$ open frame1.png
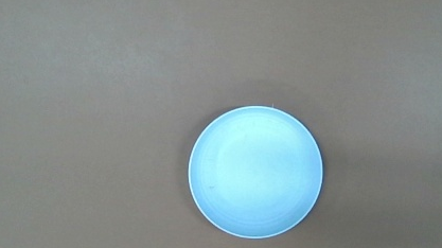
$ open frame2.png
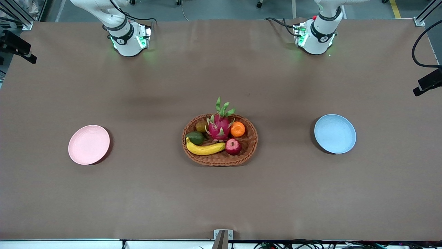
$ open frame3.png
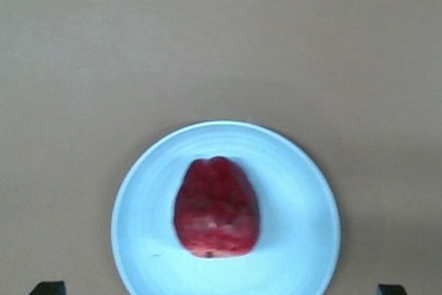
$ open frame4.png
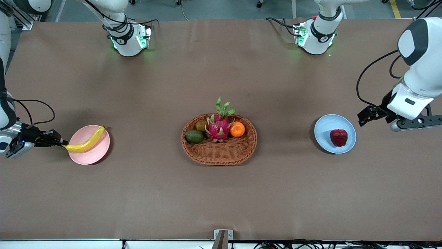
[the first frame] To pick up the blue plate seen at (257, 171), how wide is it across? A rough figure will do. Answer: Looks like 8 inches.
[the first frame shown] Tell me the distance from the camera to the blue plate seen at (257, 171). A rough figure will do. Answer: 25 inches or so.
